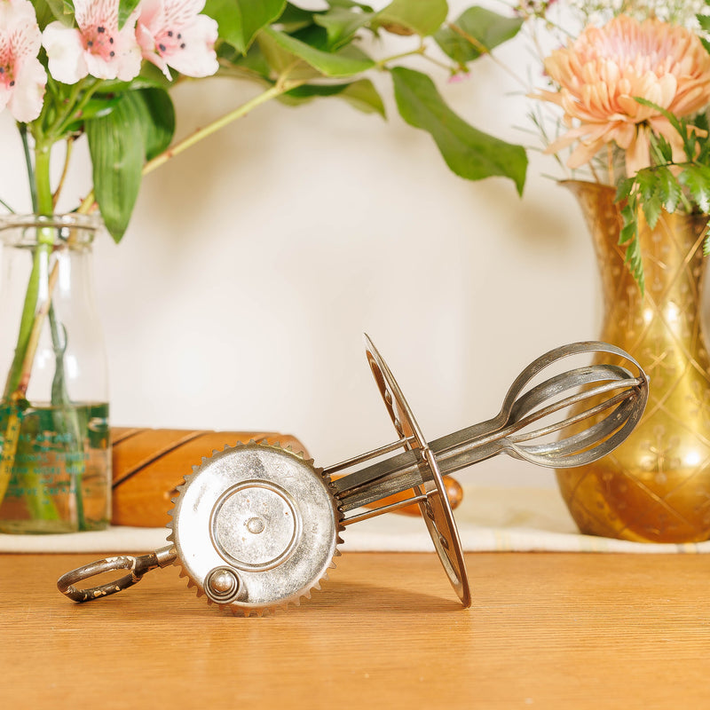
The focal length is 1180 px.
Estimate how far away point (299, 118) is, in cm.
79.3
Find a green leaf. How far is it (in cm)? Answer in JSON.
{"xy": [116, 163], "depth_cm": 64.3}
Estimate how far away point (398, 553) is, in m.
0.621
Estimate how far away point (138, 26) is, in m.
0.559
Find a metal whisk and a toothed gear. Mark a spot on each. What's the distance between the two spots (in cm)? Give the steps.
Metal whisk: at (305, 513), depth ≈ 48.4 cm
Toothed gear: at (255, 528), depth ≈ 48.2 cm
Offset across the image ≈ 2.1 cm
Depth offset = 48.4 - 48.2 = 0.2 cm
Straight-line distance = √(offset across the image² + depth offset²) = √(2.1² + 0.2²) = 2.1 cm
